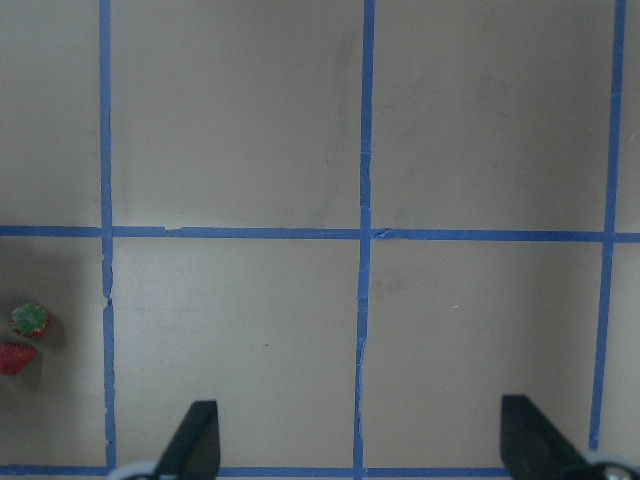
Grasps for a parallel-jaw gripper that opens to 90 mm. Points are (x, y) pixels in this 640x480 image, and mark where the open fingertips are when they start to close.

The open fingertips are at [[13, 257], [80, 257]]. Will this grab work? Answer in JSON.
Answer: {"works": false, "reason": "misses"}

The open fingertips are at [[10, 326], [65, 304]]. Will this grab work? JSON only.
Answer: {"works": true}

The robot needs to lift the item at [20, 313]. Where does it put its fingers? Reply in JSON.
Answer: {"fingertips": [[27, 290], [51, 339]]}

